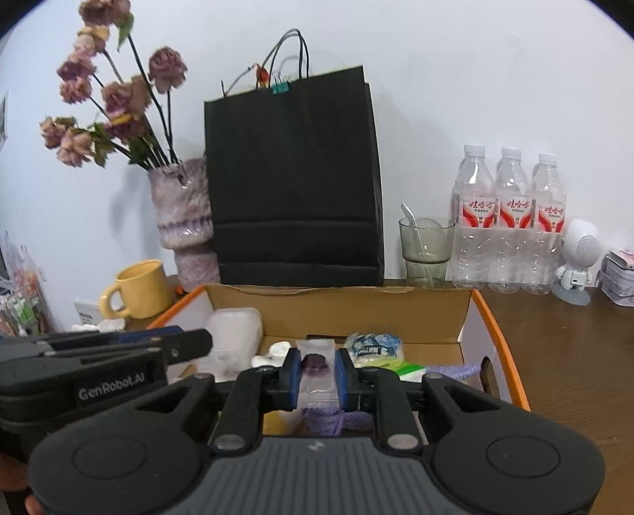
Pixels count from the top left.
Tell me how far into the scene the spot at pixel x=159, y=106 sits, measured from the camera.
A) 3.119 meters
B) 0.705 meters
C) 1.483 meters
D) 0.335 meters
D) 0.335 meters
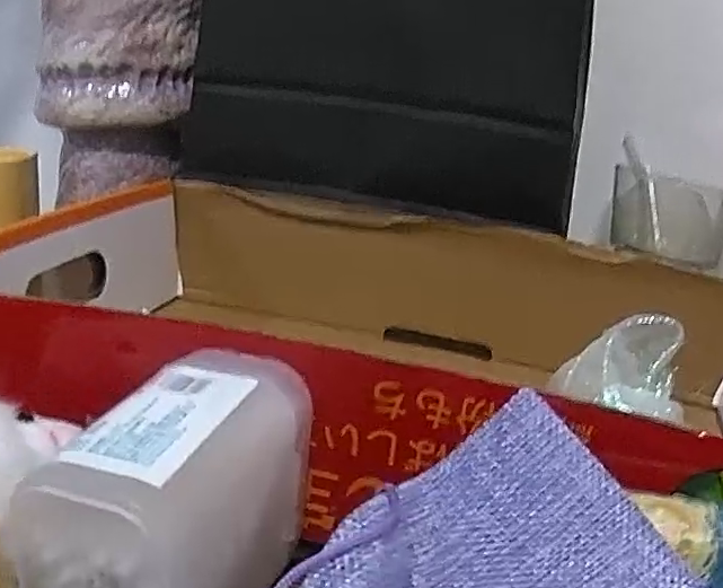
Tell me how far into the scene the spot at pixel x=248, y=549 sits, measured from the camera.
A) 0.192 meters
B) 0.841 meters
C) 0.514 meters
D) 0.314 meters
A) 0.192 meters
